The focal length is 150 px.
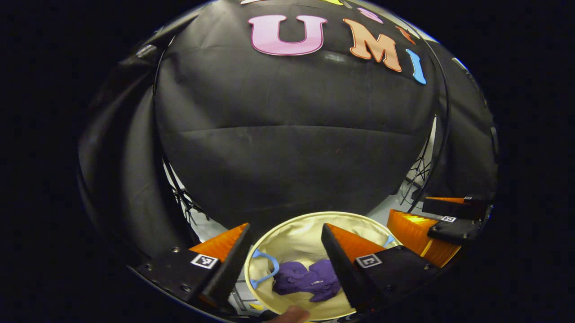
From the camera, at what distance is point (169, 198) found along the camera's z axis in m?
0.356

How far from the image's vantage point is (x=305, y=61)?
350mm

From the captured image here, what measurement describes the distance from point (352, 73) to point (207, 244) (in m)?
0.607

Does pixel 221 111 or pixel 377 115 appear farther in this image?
pixel 377 115

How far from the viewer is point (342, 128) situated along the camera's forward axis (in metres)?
0.459

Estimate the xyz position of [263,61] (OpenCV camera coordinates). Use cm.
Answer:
(-7.5, -35.8, 33.1)

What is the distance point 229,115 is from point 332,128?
1.090ft

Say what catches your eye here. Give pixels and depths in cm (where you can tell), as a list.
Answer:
- crumpled purple cloth garment (310,279)
- thin black stand (422,170)
- black cloth booth wall (292,148): 46.3 cm
- pale blue loop handle (265,269)
- round cream fabric laundry hamper (287,224)

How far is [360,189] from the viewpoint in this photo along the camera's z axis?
63.4 centimetres

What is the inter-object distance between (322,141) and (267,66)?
0.336 metres

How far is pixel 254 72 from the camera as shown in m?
0.341

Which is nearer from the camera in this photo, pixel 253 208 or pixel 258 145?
pixel 258 145

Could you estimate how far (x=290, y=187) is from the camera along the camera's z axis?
1.758 ft

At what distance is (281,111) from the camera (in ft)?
1.352

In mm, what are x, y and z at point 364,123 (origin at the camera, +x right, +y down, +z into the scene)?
(288, -172, 460)

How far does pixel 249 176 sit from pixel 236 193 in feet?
0.351

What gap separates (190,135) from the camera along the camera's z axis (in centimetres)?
36.0

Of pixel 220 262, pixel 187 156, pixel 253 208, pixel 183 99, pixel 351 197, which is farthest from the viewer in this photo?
pixel 351 197
